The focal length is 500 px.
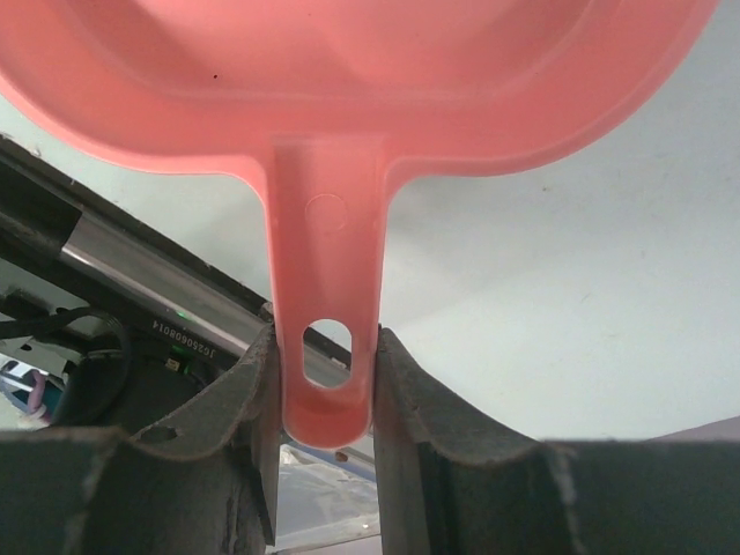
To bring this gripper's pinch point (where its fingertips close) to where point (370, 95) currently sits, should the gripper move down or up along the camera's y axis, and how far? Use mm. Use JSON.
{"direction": "up", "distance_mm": 65}

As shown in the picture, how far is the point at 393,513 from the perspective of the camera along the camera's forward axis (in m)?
0.09

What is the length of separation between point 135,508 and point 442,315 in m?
0.19

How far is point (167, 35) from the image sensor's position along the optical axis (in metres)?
0.12

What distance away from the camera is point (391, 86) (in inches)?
5.15

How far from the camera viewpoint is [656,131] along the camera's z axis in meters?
0.16

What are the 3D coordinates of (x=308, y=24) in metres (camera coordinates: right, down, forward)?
(-0.016, -0.062, 0.122)

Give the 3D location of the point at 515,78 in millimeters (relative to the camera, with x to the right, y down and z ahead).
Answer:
(37, -51, 129)

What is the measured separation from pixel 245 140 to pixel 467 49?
0.202ft

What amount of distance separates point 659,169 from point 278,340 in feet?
0.45

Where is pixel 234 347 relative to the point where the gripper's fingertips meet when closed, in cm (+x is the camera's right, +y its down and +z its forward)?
(-5.3, 1.7, 8.6)

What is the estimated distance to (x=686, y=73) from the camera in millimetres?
144

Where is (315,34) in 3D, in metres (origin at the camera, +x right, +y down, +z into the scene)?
(-0.014, -0.061, 0.123)

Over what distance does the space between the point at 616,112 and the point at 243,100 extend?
0.09m

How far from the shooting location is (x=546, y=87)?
0.12 meters

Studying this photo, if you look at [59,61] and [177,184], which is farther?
[177,184]

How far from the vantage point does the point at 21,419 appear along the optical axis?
0.916 feet

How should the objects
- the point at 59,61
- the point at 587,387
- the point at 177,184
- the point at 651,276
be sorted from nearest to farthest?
the point at 59,61
the point at 177,184
the point at 651,276
the point at 587,387

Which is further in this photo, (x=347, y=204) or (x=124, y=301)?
(x=124, y=301)

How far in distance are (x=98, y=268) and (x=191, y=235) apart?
4.6 cm

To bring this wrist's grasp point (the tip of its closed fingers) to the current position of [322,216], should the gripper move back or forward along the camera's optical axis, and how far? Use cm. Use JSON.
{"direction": "back", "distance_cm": 3.6}

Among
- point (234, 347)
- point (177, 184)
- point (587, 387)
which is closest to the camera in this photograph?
point (177, 184)

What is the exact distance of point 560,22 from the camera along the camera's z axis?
0.12m

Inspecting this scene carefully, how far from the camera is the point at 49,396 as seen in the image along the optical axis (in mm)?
264

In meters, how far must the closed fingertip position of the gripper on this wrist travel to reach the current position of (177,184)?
0.07

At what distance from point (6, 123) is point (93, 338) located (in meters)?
0.11

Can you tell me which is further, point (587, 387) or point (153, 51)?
point (587, 387)
